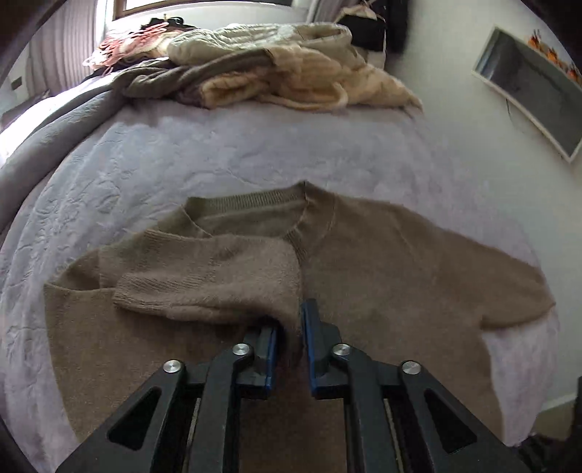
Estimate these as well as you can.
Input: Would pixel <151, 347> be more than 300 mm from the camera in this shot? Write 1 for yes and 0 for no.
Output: 0
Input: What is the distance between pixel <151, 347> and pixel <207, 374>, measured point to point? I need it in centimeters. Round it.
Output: Roughly 10 cm.
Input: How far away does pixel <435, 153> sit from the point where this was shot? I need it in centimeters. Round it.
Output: 38 cm, roughly.
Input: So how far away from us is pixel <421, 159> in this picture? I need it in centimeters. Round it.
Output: I'd say 35 cm.
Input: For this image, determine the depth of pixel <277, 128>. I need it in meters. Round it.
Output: Around 0.30 m.
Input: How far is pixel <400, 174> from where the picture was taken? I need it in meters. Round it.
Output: About 0.31 m.
